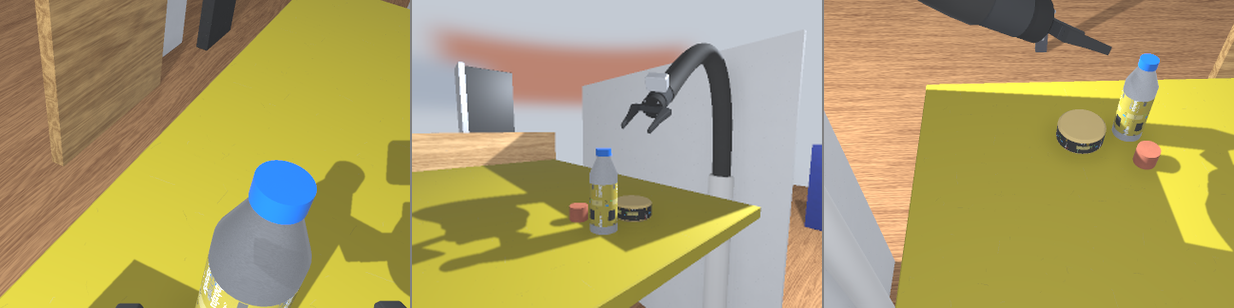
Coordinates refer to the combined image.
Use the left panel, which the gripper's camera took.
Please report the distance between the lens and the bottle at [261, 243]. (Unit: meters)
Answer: About 0.21 meters from the camera.
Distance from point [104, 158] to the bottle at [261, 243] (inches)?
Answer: Roughly 55 inches in a straight line.
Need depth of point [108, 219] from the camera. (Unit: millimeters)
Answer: 371 millimeters, roughly.
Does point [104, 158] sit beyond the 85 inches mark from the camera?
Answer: no
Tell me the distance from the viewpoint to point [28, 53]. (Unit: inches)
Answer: Roughly 78 inches from the viewpoint.
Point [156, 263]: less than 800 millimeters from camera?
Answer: yes
